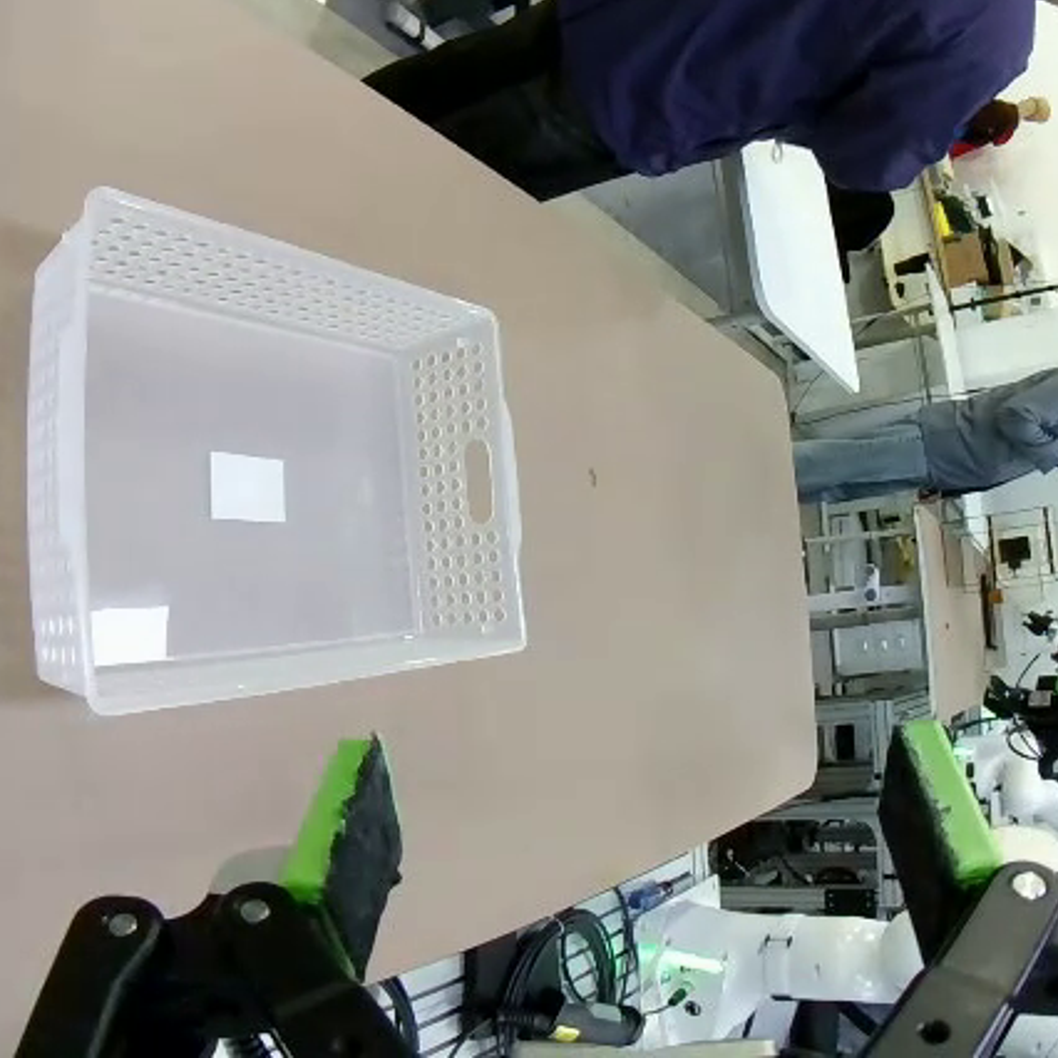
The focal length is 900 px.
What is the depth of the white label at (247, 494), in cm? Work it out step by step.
Actual span ≈ 3.5 cm
Edge pixels: (247, 455), (247, 520)
Span in pixels = 520 - 455 = 65 px
Depth = focal length × actual span / span in pixels = 900 × 3.5 / 65 = 48.5 cm
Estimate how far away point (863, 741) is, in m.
2.833
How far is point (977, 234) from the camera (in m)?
3.960
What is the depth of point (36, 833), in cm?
31.3
